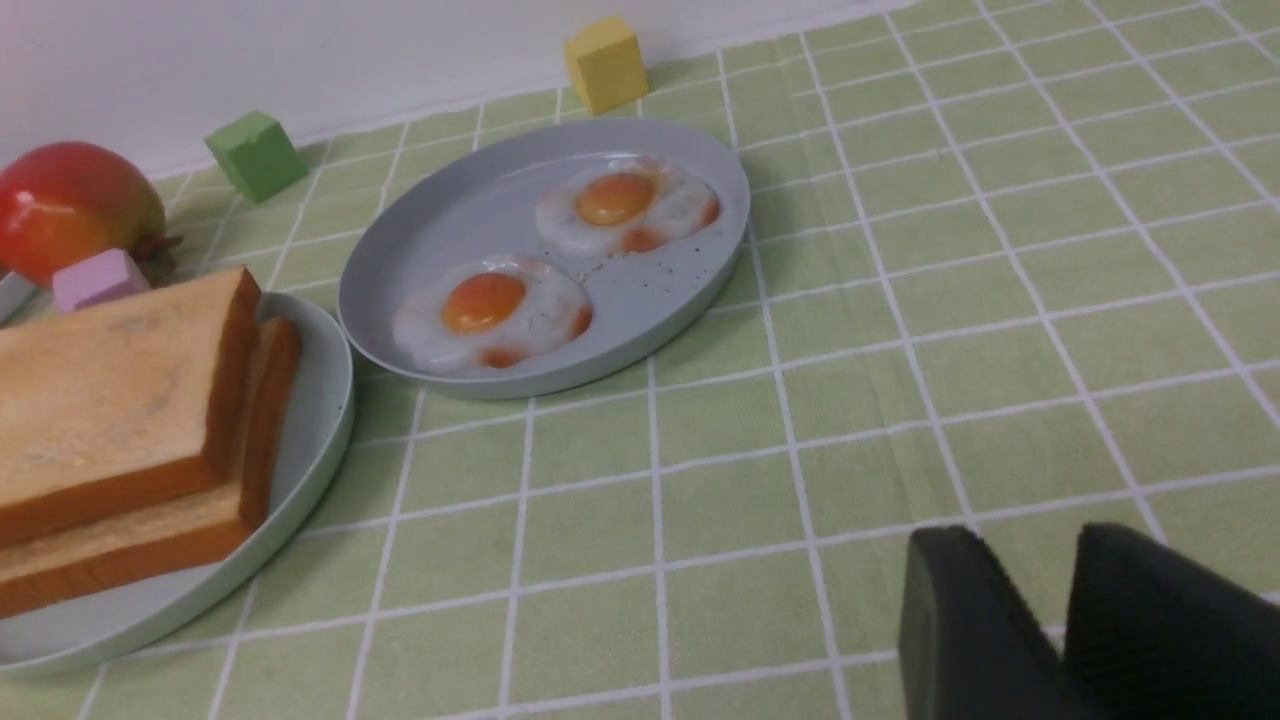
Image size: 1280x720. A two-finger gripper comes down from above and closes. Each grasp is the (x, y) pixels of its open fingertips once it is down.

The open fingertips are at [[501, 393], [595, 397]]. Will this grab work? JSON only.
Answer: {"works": false, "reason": "finger_hits_object"}

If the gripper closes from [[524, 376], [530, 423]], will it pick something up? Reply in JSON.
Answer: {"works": true}

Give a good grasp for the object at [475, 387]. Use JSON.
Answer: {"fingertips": [[609, 333], [655, 400]]}

